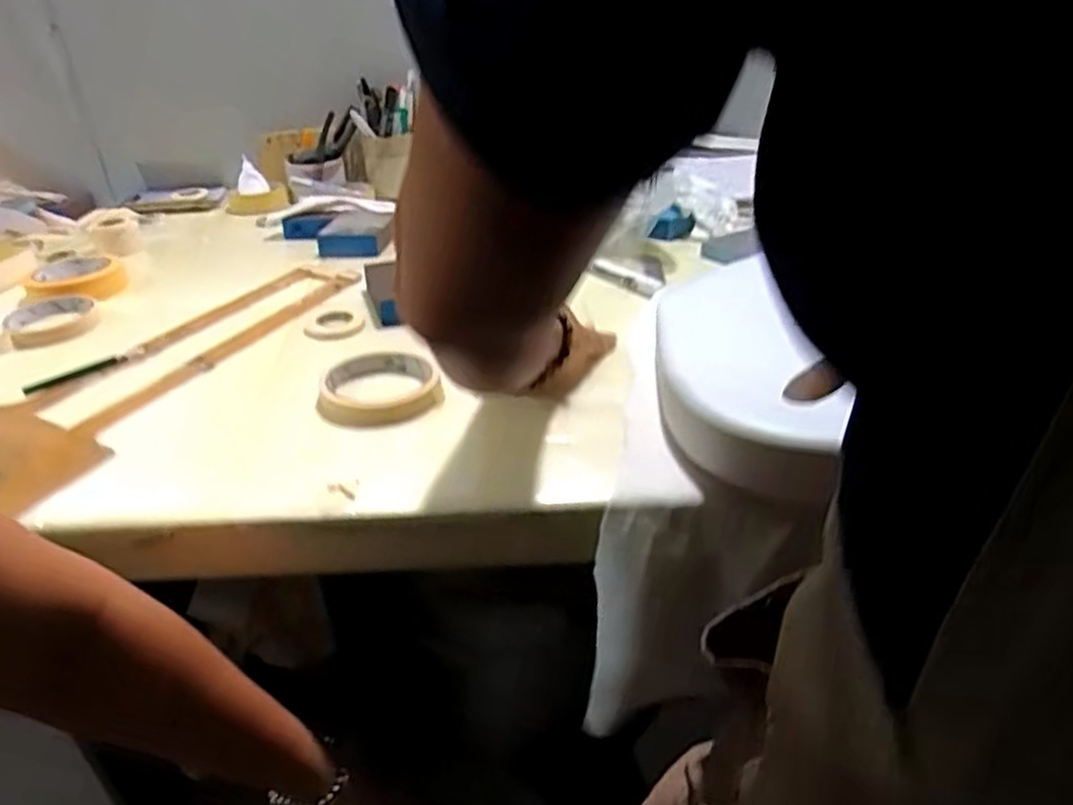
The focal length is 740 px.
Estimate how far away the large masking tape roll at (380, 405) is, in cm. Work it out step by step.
Opposite edges: (316, 403), (443, 385)
True size ~ 9.6 cm
Size in pixels = sqrt((443 - 316)**2 + (403 - 385)**2) = 128 px
Depth = focal length * true size / size in pixels = 740 * 9.6 / 128 = 55.5 cm
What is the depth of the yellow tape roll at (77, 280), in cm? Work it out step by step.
Opposite edges: (29, 276), (128, 278)
True size ~ 10.3 cm
Size in pixels = sqrt((128 - 29)**2 + (278 - 276)**2) = 99 px
Depth = focal length * true size / size in pixels = 740 * 10.3 / 99 = 77.0 cm
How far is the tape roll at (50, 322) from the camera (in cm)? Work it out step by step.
Opposite edges: (4, 332), (98, 308)
True size ~ 9.2 cm
Size in pixels = sqrt((98 - 4)**2 + (332 - 308)**2) = 97 px
Depth = focal length * true size / size in pixels = 740 * 9.2 / 97 = 70.2 cm
